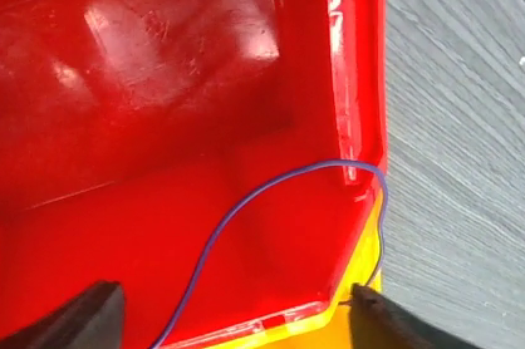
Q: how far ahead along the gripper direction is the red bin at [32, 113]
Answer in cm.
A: Approximately 5.4 centimeters.
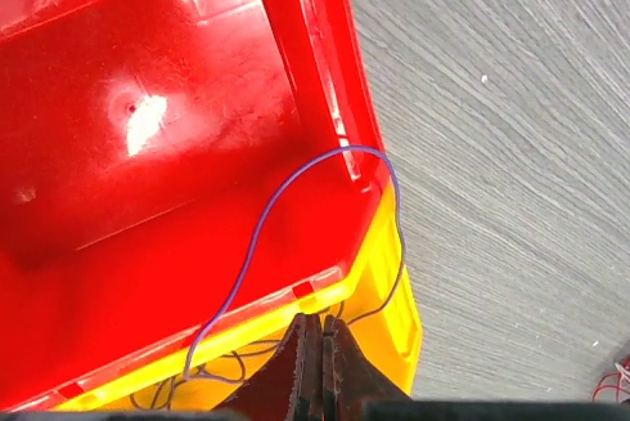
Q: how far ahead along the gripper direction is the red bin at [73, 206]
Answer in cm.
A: Approximately 7.4 centimeters.
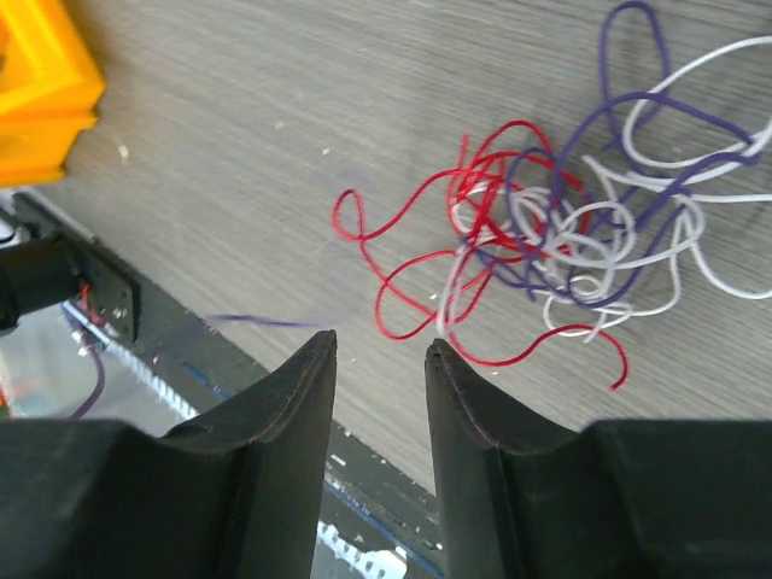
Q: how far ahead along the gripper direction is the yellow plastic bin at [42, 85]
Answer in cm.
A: Approximately 20.6 centimeters.
